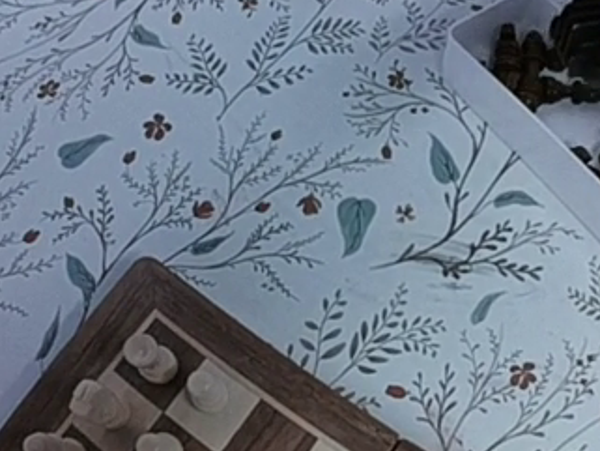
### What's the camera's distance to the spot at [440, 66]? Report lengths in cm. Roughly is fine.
37 centimeters or so.

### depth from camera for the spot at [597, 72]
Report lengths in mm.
205 millimeters from the camera.

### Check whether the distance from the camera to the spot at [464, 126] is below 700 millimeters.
Yes

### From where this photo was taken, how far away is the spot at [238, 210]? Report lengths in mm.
The camera is 330 millimeters from the spot at [238, 210].

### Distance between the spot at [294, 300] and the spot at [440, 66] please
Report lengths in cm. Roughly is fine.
17 centimeters or so.

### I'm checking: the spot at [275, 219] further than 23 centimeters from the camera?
Yes

